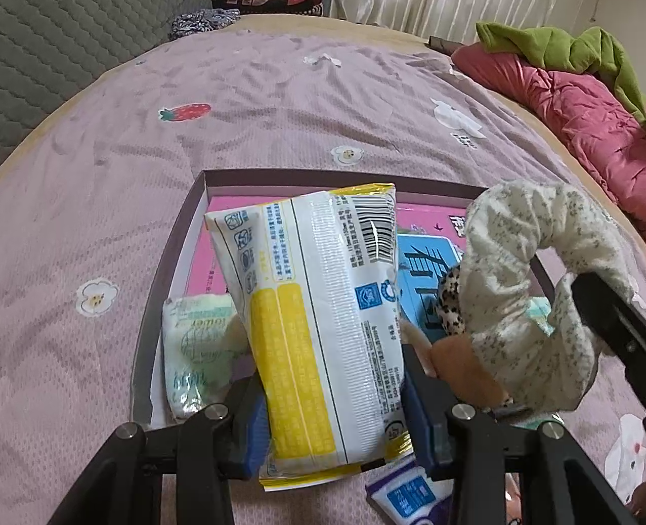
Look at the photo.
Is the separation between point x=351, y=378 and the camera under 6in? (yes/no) Yes
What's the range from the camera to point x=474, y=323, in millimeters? About 118mm
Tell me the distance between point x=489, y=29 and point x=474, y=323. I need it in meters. About 1.011m
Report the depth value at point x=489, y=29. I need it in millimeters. About 645mm
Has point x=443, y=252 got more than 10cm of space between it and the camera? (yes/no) Yes
